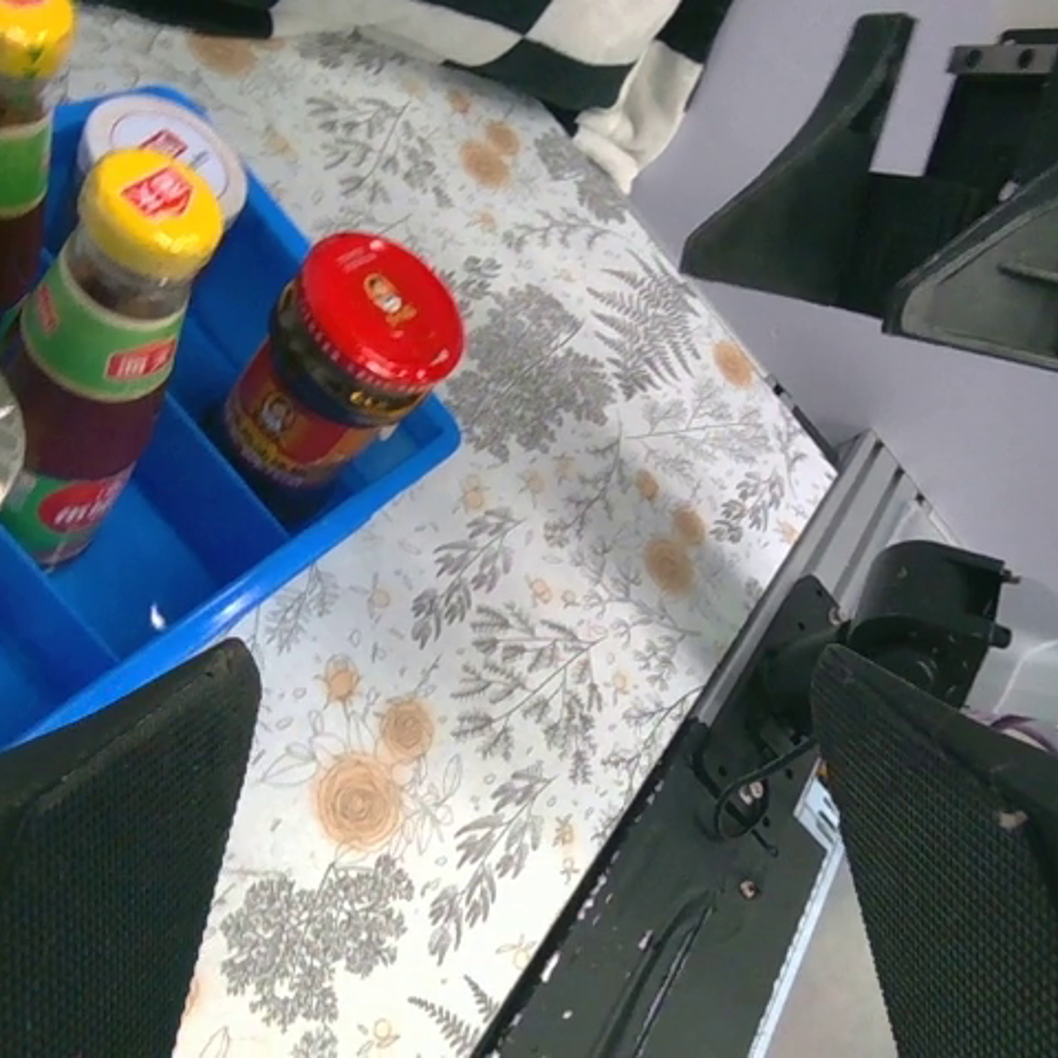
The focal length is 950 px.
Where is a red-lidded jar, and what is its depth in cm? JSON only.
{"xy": [362, 347], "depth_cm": 32.8}
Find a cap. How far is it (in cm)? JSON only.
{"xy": [146, 199], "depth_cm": 23.2}
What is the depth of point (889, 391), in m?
0.802
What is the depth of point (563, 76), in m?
0.671
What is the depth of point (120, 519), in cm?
39.4
